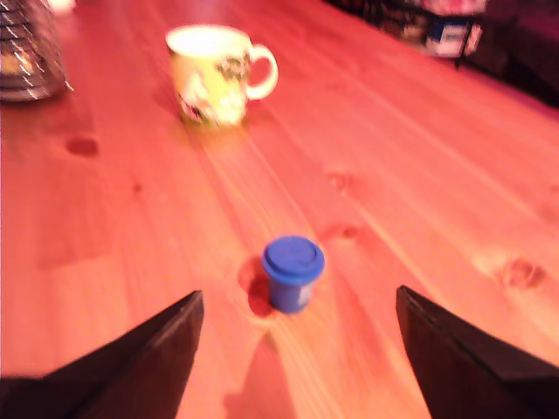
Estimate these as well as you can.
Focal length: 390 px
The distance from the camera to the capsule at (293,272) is 21.3 cm.
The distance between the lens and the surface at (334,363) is 21.9 cm.
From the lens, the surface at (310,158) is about 38.2 cm away.
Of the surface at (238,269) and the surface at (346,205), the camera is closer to the surface at (238,269).
